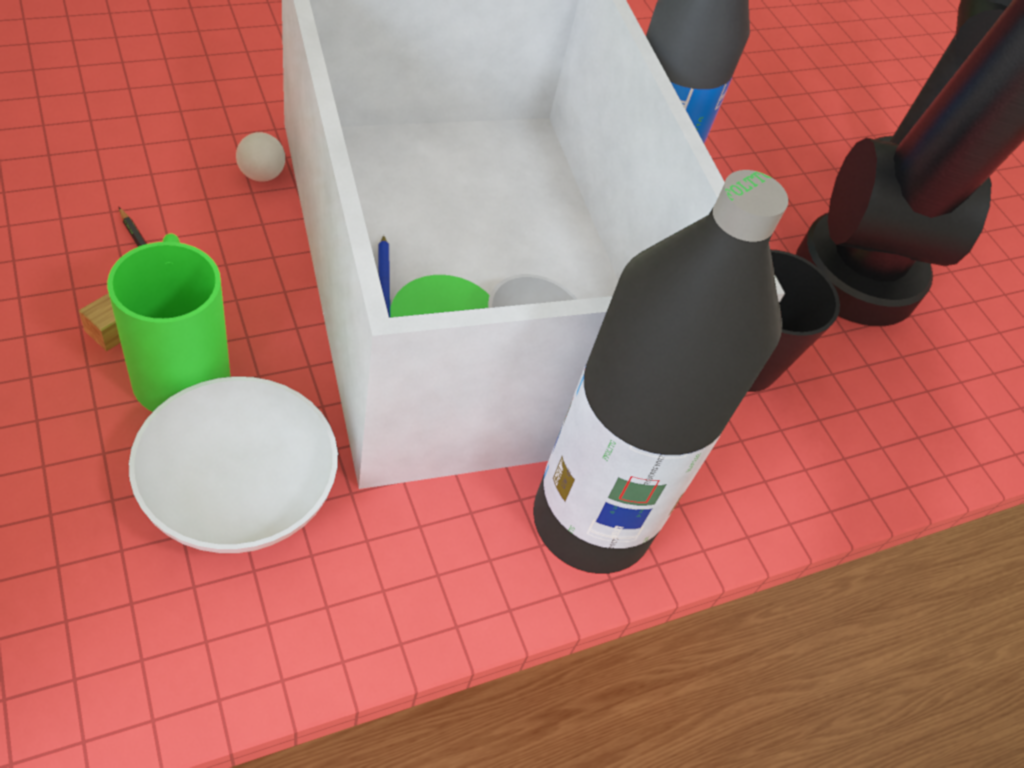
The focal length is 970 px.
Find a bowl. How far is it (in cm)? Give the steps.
Position in the image: (233, 464)
Edges: (129, 465), (336, 465)
Span in pixels = 336 - 129 = 207 px
Physical span ≈ 12.8 cm
Distance from the camera = focal length * physical span / span in pixels = 970 * 12.8 / 207 = 60.0 cm
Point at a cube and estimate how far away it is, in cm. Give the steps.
Position in the image: (101, 322)
Edges: (93, 302), (107, 350)
Span in pixels = sqrt((107 - 93)^2 + (350 - 302)^2) = 50 px
Physical span ≈ 3.5 cm
Distance from the camera = focal length * physical span / span in pixels = 970 * 3.5 / 50 = 67.9 cm
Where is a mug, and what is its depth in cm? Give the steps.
Position in the image: (169, 342)
Edges: (154, 243), (189, 386)
Span in pixels = sqrt((189 - 154)^2 + (386 - 243)^2) = 147 px
Physical span ≈ 9.6 cm
Distance from the camera = focal length * physical span / span in pixels = 970 * 9.6 / 147 = 63.3 cm
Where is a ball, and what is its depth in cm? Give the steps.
Position in the image: (260, 156)
Edges: (236, 157), (284, 157)
Span in pixels = 284 - 236 = 48 px
Physical span ≈ 3.8 cm
Distance from the camera = focal length * physical span / span in pixels = 970 * 3.8 / 48 = 76.8 cm
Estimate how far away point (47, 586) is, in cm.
59.3
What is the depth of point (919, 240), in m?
0.776
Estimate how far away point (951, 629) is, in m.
1.494
